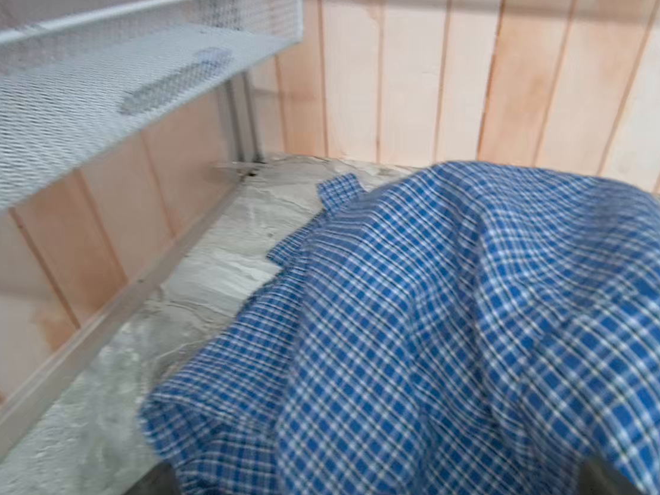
### How far apart are the jaw tips and the cloth at [467, 330]? Tell me briefly.
65 millimeters.

